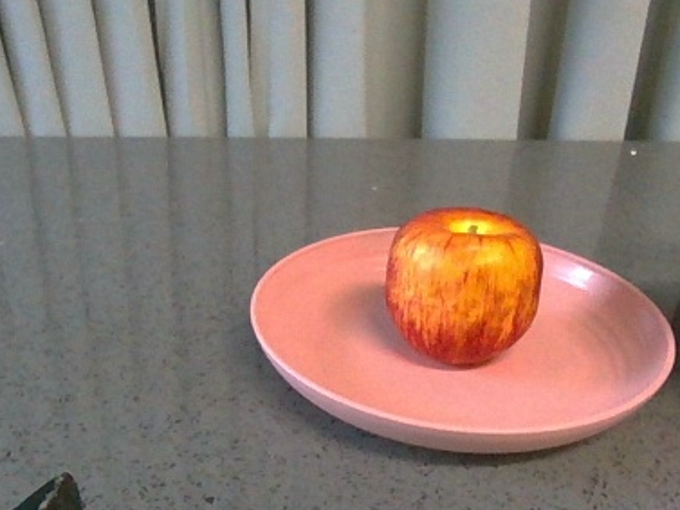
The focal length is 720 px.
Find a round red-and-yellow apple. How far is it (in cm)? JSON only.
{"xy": [464, 267], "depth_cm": 29.1}
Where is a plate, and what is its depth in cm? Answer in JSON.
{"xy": [592, 357], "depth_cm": 33.1}
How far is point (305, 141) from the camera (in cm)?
70.1
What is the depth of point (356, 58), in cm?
67.6
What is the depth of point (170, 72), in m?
0.684
